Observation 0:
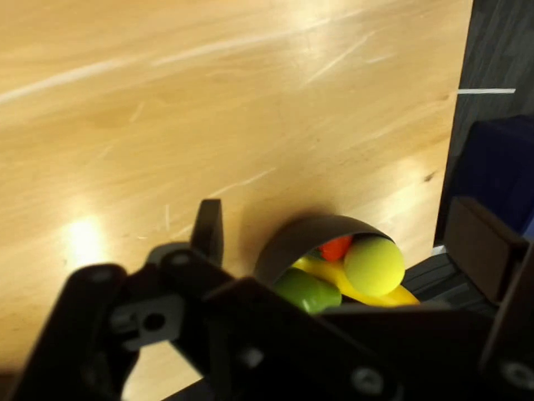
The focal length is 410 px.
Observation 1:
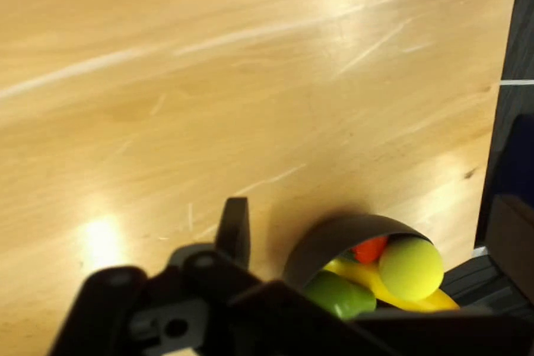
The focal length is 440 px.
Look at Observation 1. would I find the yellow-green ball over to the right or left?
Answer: right
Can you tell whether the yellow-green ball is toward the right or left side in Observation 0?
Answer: right
